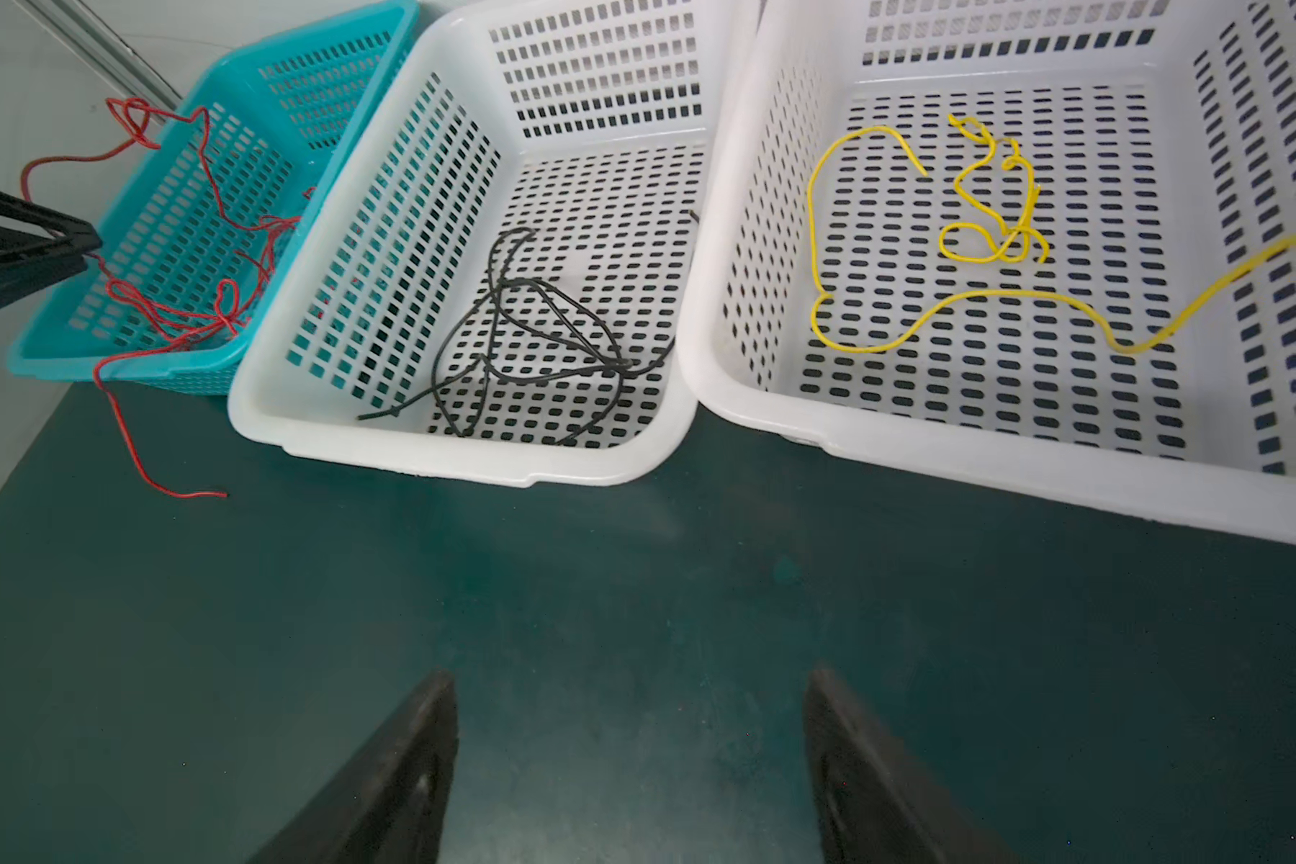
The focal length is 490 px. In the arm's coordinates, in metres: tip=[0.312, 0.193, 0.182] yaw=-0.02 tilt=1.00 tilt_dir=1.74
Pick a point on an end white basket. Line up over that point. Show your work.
End white basket: pixel (1145, 94)
Where the gripper would land: (722, 698)
Gap right in the picture ~ 0.293 m
Gap up in the picture ~ 0.304 m
Picture right, in the arm's axes = (cos(yaw), sin(yaw)) = (cos(-0.02), sin(-0.02)) = (1.000, -0.020)
Picture up, in the arm's axes = (-sin(yaw), cos(yaw)) = (0.020, 1.000)
Move = gap right * picture right + gap up * picture up = 0.293 * (1.000, -0.020) + 0.304 * (0.020, 1.000) = (0.299, 0.298) m
New position = tip + move = (0.312, 0.193) + (0.299, 0.298) = (0.611, 0.491) m
Length of the move = sqrt(0.299**2 + 0.298**2) = 0.422 m
Lined up to begin with (within 0.02 m)? 0.422 >= 0.02, so no
